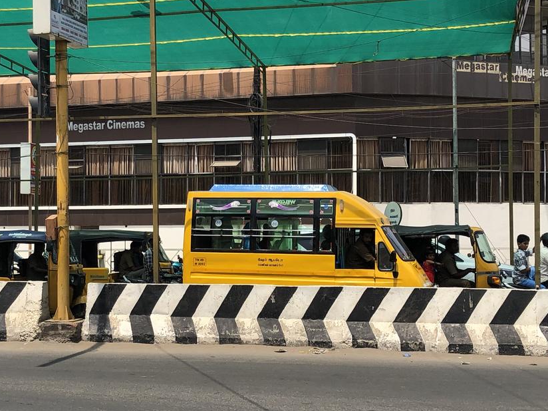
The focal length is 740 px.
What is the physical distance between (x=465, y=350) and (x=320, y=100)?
841 inches

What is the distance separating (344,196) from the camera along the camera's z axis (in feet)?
40.4

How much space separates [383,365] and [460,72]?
23.5 meters

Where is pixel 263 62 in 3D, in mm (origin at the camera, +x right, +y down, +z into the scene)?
(-300, -3873, 20008)

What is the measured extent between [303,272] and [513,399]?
5.14 meters

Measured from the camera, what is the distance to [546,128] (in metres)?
31.6

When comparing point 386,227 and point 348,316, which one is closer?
point 348,316

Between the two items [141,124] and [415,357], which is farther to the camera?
[141,124]

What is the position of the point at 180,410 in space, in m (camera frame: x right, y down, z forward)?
(-0.87, 1.90, 6.81)

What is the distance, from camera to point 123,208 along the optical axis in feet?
102

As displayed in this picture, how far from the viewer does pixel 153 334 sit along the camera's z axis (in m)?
10.5

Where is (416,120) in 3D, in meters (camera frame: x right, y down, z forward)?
(5.75, -3.43, 30.16)

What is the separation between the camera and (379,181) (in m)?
30.0

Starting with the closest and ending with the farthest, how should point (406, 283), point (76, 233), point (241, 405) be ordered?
point (241, 405) < point (406, 283) < point (76, 233)

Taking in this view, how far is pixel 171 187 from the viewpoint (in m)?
31.0

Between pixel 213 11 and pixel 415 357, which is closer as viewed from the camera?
pixel 415 357

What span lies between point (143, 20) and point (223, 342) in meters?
8.58

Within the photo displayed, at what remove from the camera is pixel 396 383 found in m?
8.11

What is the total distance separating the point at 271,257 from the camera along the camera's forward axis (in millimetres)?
12283

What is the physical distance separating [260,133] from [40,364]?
15.0 metres

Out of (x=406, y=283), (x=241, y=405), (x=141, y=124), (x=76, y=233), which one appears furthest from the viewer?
(x=141, y=124)

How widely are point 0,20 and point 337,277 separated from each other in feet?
31.4

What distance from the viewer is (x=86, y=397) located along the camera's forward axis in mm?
7254
